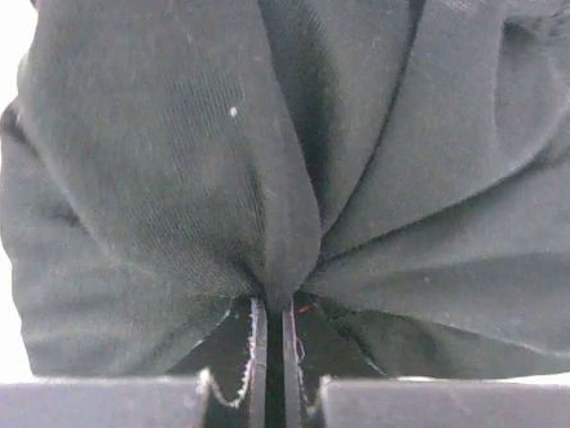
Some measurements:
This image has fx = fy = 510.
- how much further is the point at (520, 62) than the point at (39, 71) from the cam
No need to be exact.
- 4 cm
- In the actual world, the point at (520, 62) is how far from the point at (486, 105)? No need to be exact.
- 3 cm
- Figure out whether the point at (449, 349) or the point at (486, 105) is nearer the camera.
- The point at (486, 105)
- Does the camera see the point at (509, 318) at a greater distance than the point at (321, 226)? Return a boolean.
- True
- What's the camera depth reading for the point at (247, 110)? No need to be exact.
- 10 cm
- Let me check the distance from the point at (509, 318) to the point at (247, 110). No need to be exact.
- 10 cm
